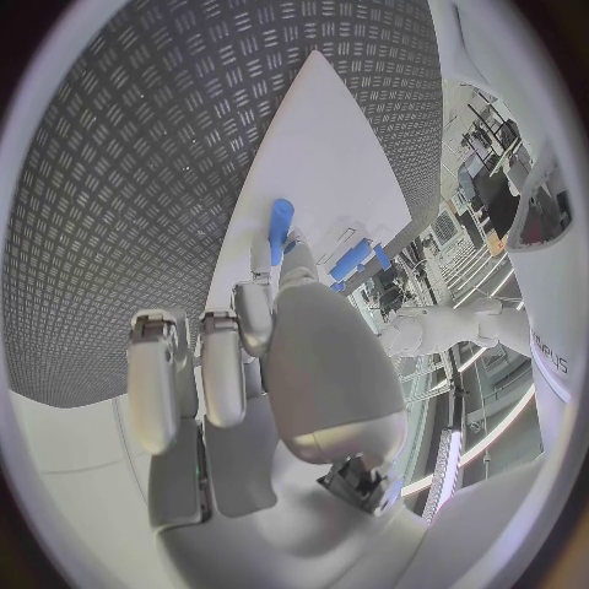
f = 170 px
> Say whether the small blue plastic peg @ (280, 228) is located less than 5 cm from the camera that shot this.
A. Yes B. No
B
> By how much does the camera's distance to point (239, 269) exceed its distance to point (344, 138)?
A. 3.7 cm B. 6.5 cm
B
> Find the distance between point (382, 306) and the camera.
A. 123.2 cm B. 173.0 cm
B
